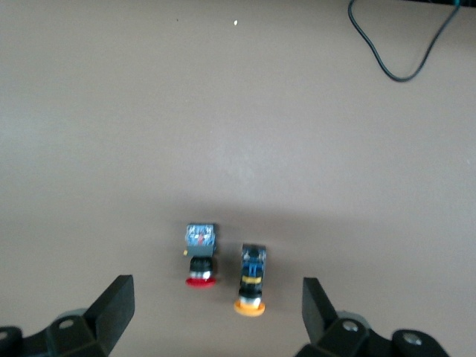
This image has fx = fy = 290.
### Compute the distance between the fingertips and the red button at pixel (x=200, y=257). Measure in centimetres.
20.0 centimeters.

